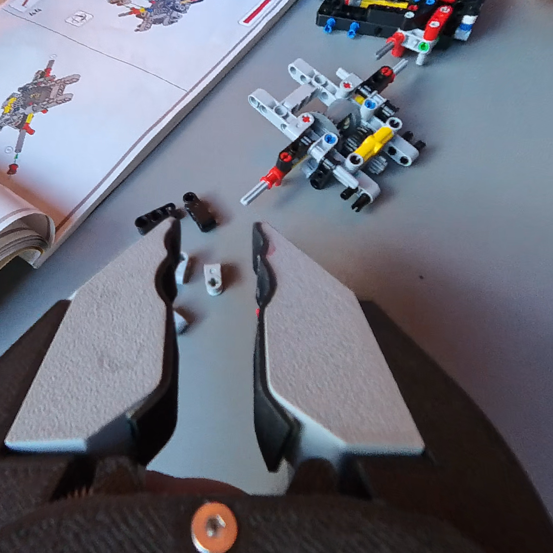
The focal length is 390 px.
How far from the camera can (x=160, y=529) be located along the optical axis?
4.9cm

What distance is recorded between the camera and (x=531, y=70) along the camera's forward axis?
0.845ft

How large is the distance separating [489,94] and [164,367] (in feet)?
0.847

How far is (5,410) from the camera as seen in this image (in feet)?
0.204

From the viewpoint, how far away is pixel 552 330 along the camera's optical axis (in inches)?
7.46

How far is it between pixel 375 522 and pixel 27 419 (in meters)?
0.057

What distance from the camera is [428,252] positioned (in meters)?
0.201

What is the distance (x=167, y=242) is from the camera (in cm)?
11.3

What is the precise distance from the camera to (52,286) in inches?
6.97

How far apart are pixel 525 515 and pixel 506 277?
155 millimetres

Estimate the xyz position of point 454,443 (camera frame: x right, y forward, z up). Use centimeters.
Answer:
(2.8, 7.1, -2.7)

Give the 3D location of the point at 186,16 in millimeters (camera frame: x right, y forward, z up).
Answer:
(-69, 262, 188)

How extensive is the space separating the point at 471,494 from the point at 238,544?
3.6cm

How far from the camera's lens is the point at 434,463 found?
0.067 m

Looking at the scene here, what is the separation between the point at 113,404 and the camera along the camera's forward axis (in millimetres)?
67

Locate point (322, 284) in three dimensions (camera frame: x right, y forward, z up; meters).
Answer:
(0.010, 0.103, -0.002)
